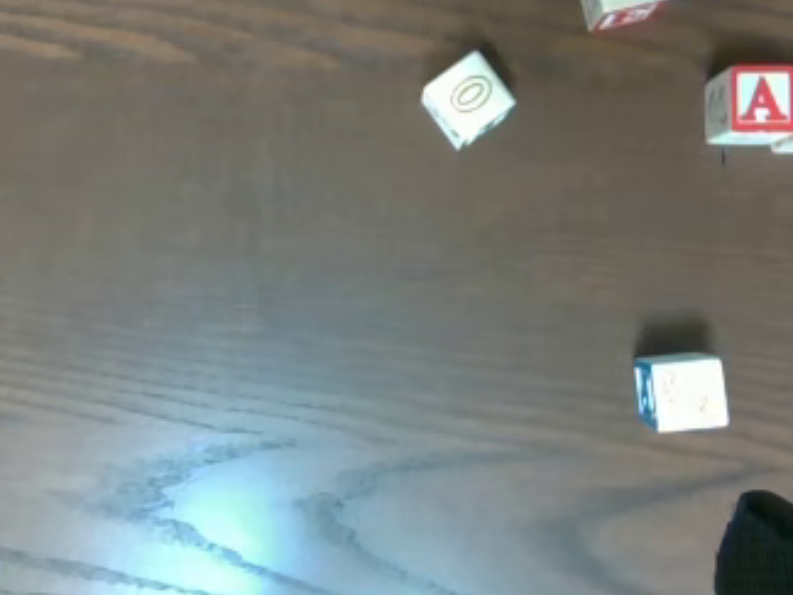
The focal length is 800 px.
1. check: width of the cube seen at (679, 385) < 2cm? Return JSON.
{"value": false}
2. I'm curious how wide the block seen at (468, 101) is. Answer in centimetres. Return JSON.
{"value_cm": 3.2}
3. how far between the cube seen at (679, 385) and the block seen at (468, 101)
Answer in centimetres. Return JSON.
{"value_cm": 15.4}
